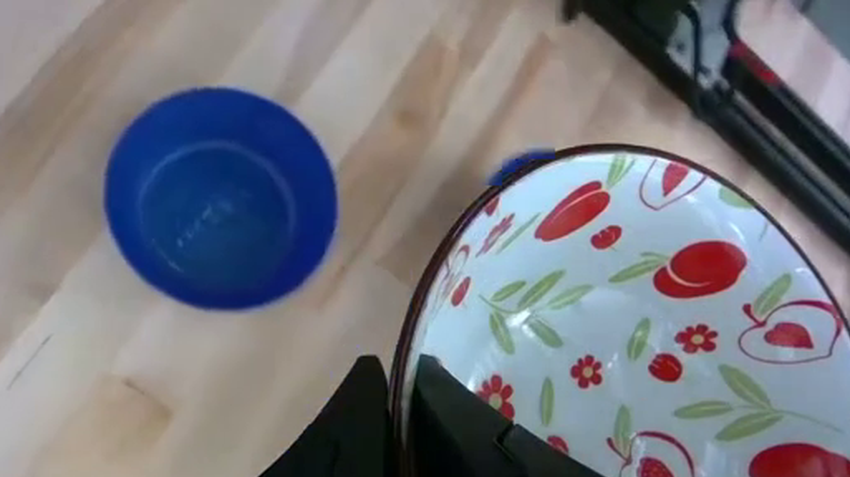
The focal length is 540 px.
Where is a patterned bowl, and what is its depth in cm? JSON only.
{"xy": [627, 308], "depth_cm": 15.5}
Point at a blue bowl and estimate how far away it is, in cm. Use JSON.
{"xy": [221, 192], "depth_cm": 32.2}
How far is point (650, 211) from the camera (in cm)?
14.3
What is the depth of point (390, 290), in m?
0.35
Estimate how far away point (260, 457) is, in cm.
31.4
